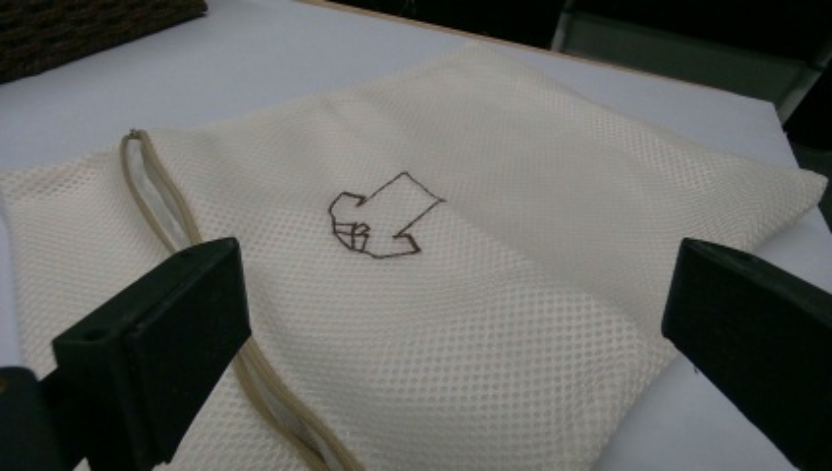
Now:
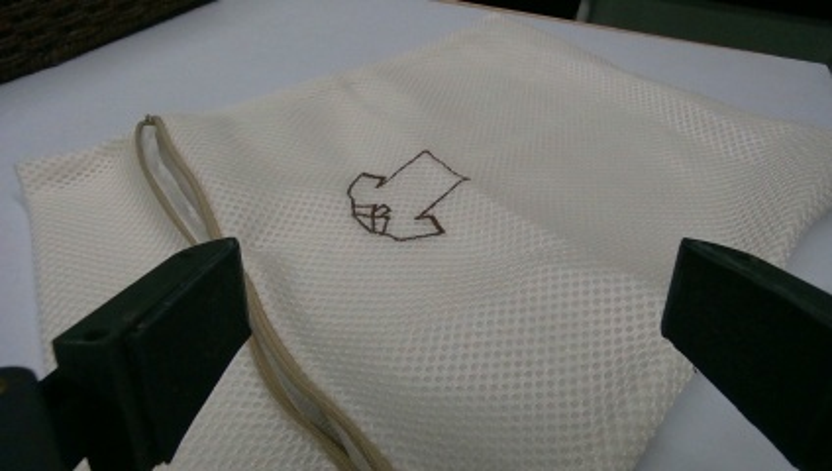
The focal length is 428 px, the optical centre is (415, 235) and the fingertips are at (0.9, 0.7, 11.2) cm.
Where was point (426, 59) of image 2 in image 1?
[407, 84]
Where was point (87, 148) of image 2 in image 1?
[69, 159]
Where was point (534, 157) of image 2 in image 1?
[507, 182]
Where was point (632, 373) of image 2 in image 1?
[590, 386]
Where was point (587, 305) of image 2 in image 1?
[551, 322]
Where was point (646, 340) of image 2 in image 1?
[603, 355]
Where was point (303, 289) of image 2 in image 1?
[284, 303]
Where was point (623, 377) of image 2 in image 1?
[581, 390]
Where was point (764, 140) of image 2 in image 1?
[714, 171]
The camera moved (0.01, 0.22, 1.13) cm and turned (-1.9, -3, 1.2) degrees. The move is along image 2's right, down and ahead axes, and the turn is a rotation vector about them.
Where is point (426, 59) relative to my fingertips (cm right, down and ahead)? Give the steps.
Same point in image 1: (407, 84)
Lens distortion: small
With the camera's turn undone = (407, 84) rotated by (1.9, 3, -1.2) degrees = (426, 68)
Shift in y = 68 - 59 = 9 px, too small to triangulate
Depth ~ 33.0 cm
Right of the camera = (x - centre x) * depth / focal length = (426 - 415) * 33.0 / 428 = 0.8 cm
Down from the camera = (y - centre y) * depth / focal length = (59 - 235) * 33.0 / 428 = -13.6 cm
Offset = (right, down, depth) - fingertips = (0.8, -13.6, 33.0) - (0.9, 0.7, 11.2) = (-0.1, -14.3, 21.8) cm
If I closed now, would that point be between the fingertips? no
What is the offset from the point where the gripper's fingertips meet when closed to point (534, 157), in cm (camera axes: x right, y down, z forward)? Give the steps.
Same point in image 1: (507, 182)
Lens distortion: small
With the camera's turn undone = (507, 182) rotated by (1.9, 3, -1.2) degrees = (530, 165)
Shift in y = 165 - 157 = 8 px, too small to triangulate
Depth ~ 24.8 cm
Right of the camera = (x - centre x) * depth / focal length = (534 - 415) * 24.8 / 428 = 6.9 cm
Down from the camera = (y - centre y) * depth / focal length = (157 - 235) * 24.8 / 428 = -4.5 cm
Offset = (right, down, depth) - fingertips = (6.9, -4.5, 24.8) - (0.9, 0.7, 11.2) = (6.0, -5.2, 13.6) cm
If I closed now, would that point be between the fingertips? no
